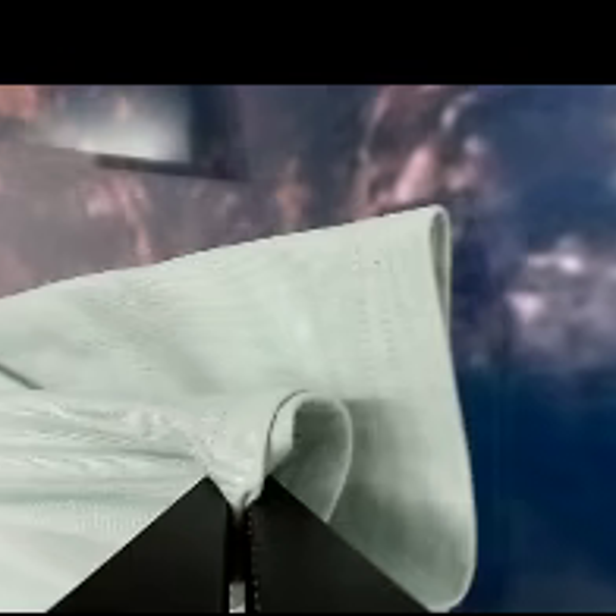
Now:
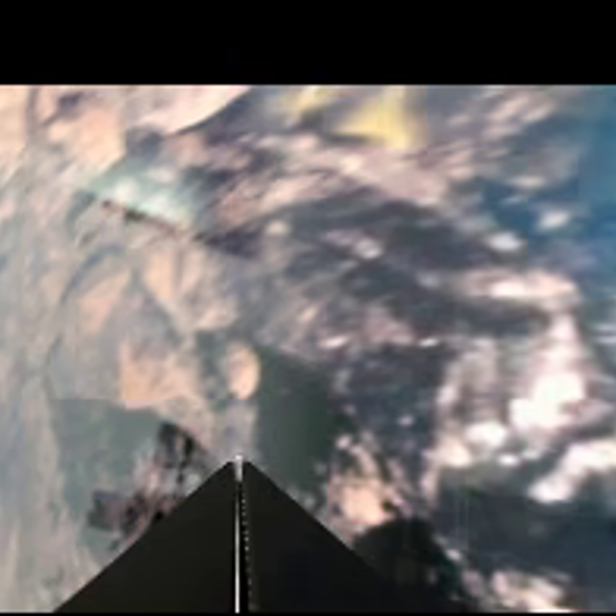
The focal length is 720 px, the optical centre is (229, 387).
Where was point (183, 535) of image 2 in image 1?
on the gripper
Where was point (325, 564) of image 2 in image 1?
on the gripper
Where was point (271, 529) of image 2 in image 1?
on the gripper
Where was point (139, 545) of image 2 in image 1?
on the gripper
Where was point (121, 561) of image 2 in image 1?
on the gripper
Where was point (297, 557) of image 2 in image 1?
on the gripper
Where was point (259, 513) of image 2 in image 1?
on the gripper
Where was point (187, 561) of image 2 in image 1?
on the gripper
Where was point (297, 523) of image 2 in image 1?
on the gripper
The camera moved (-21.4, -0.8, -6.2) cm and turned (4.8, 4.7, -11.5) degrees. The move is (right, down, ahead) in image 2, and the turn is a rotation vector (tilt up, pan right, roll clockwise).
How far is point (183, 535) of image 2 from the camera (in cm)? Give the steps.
Same point in image 1: it moves with the camera, so can't triangulate
Estimated depth ≈ 14.6 cm
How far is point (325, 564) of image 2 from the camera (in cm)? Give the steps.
Same point in image 1: it moves with the camera, so can't triangulate
Estimated depth ≈ 13.4 cm
